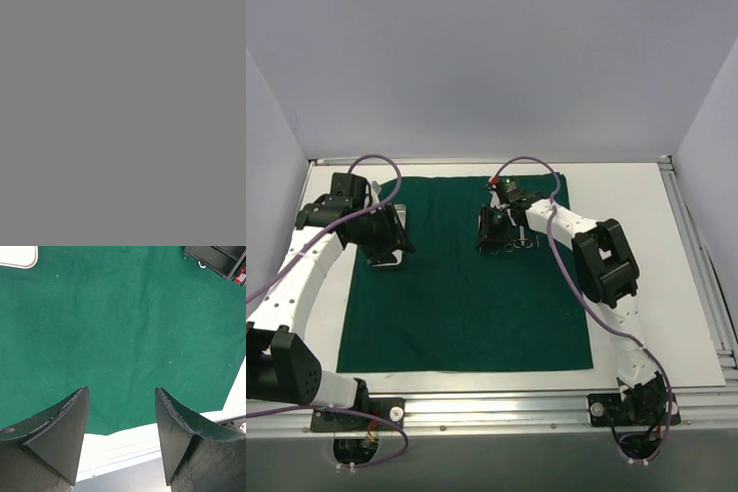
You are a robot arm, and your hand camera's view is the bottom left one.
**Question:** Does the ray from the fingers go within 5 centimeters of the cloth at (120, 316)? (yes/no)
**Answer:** No.

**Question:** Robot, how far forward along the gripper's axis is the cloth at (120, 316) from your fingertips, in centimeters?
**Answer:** 17.2

